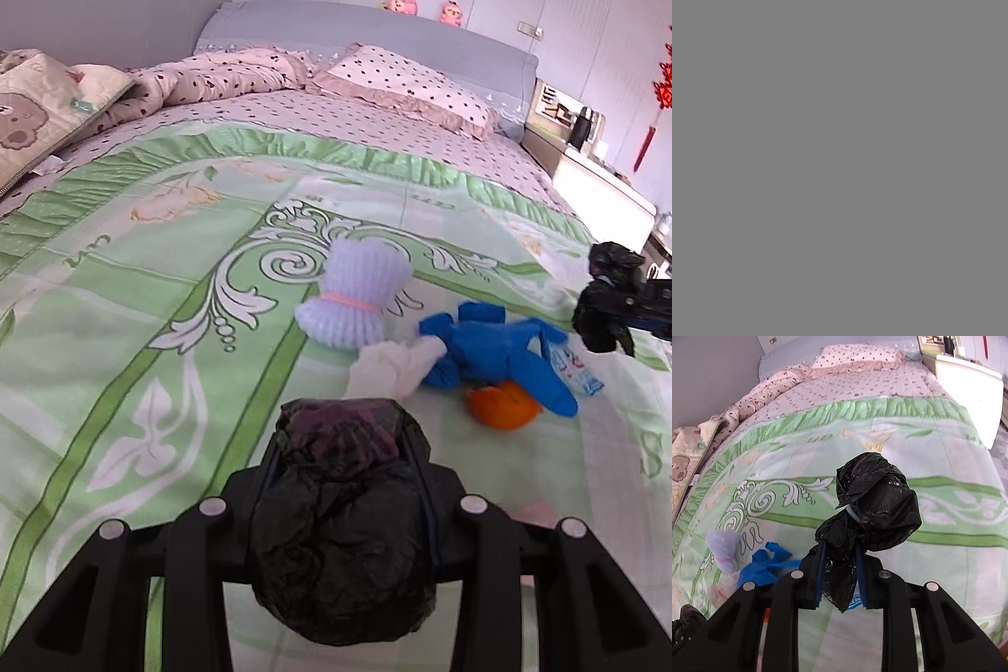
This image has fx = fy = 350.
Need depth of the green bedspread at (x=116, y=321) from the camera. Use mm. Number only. 217
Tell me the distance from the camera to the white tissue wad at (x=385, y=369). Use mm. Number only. 182
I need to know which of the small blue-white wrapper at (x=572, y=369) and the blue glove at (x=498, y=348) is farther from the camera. small blue-white wrapper
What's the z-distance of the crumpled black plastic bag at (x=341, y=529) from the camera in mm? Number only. 71
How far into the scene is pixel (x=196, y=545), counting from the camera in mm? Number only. 61
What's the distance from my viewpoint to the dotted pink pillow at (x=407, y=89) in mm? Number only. 1180
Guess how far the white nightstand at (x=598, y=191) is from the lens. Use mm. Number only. 851
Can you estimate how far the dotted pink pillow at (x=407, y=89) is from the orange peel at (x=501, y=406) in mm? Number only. 1494
